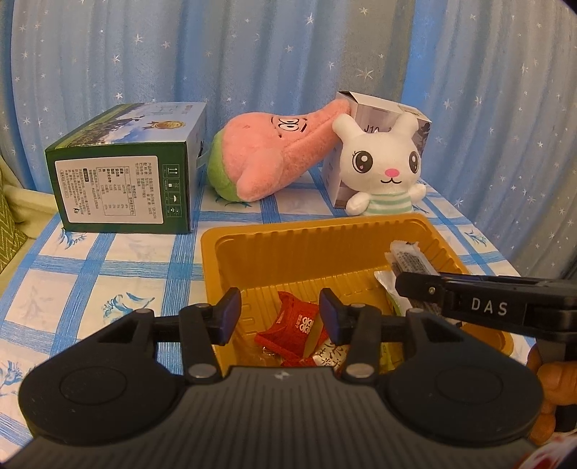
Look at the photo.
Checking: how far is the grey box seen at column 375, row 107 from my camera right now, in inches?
13.6 in
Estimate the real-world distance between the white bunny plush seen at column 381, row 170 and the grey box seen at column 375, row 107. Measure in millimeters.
105 mm
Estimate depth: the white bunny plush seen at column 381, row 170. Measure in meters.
0.321 m
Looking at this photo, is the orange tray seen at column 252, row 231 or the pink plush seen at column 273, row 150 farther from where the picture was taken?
the pink plush
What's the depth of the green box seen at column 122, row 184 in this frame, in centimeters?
28.0 cm
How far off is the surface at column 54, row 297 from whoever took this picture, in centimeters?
21.4 cm
